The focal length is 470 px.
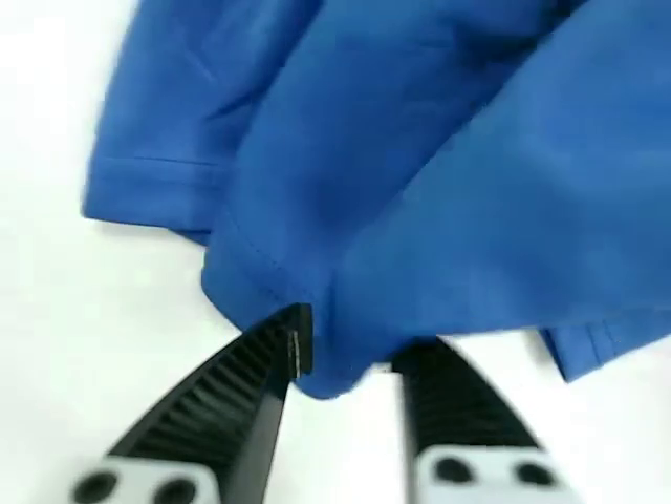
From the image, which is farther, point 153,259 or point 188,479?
point 153,259

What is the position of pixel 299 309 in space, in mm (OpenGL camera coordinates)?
(-10, -15, -128)

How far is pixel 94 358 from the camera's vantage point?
173mm

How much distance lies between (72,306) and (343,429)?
0.109 m

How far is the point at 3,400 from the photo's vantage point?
7.12 inches

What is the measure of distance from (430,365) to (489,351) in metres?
0.075

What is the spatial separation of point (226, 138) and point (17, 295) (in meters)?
0.093

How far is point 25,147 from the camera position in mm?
144

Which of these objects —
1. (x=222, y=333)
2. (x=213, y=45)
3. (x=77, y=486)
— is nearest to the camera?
(x=77, y=486)

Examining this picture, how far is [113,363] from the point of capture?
0.570 ft

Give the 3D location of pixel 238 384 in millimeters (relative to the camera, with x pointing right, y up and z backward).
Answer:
(-20, -27, -98)

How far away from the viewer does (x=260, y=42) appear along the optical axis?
0.429 ft

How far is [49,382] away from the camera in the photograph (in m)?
0.177

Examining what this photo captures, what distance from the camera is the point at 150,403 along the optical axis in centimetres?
18.1

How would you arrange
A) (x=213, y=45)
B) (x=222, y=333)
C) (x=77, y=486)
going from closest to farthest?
(x=77, y=486), (x=213, y=45), (x=222, y=333)

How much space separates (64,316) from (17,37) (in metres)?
0.090

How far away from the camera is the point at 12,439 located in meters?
0.188

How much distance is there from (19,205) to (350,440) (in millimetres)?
144

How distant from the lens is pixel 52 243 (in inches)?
6.12

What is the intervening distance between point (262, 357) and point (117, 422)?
4.36 inches

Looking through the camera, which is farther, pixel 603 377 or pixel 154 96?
pixel 603 377

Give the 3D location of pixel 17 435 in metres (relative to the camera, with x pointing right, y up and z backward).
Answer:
(-0.126, -0.072, -0.187)

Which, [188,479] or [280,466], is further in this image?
[280,466]
